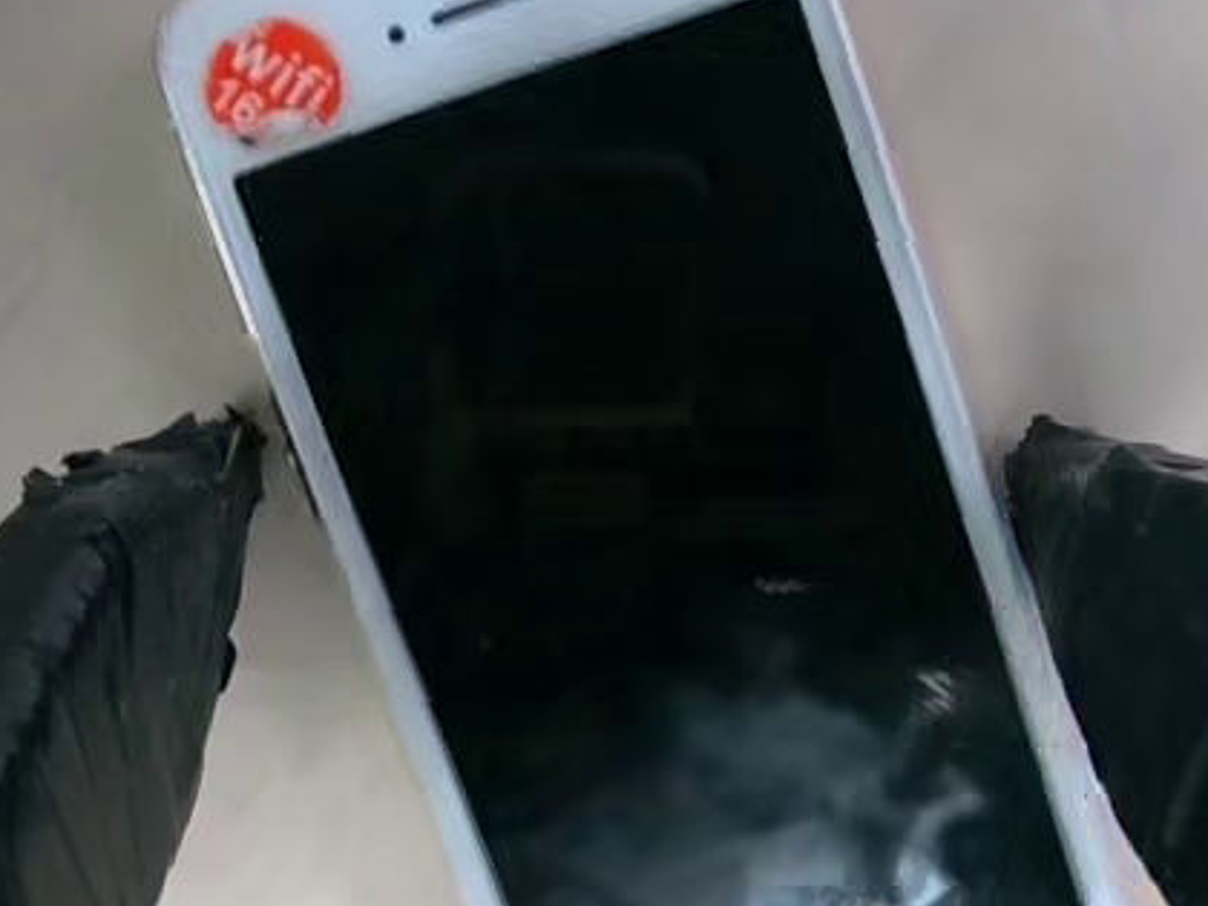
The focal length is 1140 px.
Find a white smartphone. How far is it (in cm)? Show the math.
Position in the image: (530, 136)
Edges: (361, 614), (964, 413)
Apparent size = √((964 − 361)² + (614 − 413)²) = 636 px
Actual size ≈ 5.5 cm
Distance from the camera = focal length × actual size ÷ apparent size = 1140 × 5.5 ÷ 636 = 9.9 cm
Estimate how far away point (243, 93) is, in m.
0.10
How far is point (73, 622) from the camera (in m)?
0.06
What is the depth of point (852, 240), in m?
0.10
